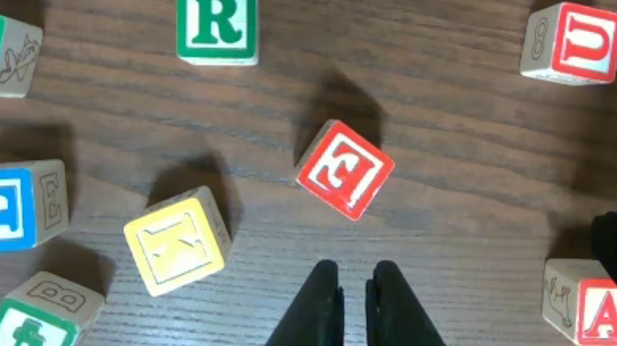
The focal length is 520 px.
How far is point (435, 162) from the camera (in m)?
0.240
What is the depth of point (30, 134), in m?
0.216
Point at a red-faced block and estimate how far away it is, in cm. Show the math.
Location: (344, 169)
Edge pixels: (310, 146), (376, 192)
Apparent span = sqrt((376 - 310)^2 + (192 - 146)^2) = 80 px
Real span: about 3.2 cm
Depth = focal length * real span / apparent span = 520 * 3.2 / 80 = 20.8 cm
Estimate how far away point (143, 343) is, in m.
0.223
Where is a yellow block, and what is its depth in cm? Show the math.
Location: (176, 249)
Edge pixels: (163, 204), (195, 280)
Apparent span = sqrt((195 - 163)^2 + (280 - 204)^2) = 82 px
Real span: about 3.2 cm
Depth = focal length * real span / apparent span = 520 * 3.2 / 82 = 20.3 cm
